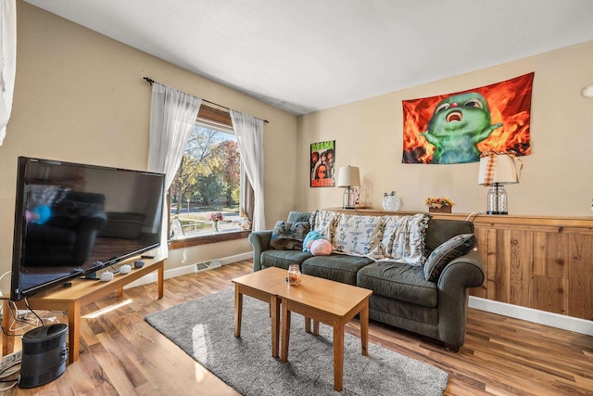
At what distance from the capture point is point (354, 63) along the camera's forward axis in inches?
114

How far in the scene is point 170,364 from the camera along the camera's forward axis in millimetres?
1554

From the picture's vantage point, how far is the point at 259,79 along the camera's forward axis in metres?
3.37

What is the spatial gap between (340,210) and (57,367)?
123 inches

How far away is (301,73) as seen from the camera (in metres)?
3.18

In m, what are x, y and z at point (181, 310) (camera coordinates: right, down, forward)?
(-1.07, 1.04, 2.25)

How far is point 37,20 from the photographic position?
7.02ft

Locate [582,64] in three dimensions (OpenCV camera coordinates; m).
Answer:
(2.84, -1.32, 2.41)

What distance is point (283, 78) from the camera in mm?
3328

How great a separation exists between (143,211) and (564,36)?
4434mm

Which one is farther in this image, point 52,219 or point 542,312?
point 542,312

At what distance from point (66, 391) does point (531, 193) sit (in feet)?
13.7

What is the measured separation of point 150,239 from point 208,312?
1.00 meters

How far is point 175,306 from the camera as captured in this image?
7.64 feet

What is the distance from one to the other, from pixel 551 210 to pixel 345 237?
7.02 feet

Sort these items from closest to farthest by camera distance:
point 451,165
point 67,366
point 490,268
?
point 67,366 < point 490,268 < point 451,165

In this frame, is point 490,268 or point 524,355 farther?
point 490,268

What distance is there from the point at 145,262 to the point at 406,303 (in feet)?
7.88

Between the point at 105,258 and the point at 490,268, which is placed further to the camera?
the point at 490,268

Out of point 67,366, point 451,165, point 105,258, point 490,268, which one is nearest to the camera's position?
point 67,366

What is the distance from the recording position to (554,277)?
85.0 inches

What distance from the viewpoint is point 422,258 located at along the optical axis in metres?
2.29

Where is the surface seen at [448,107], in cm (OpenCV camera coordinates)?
(198, -118, 315)
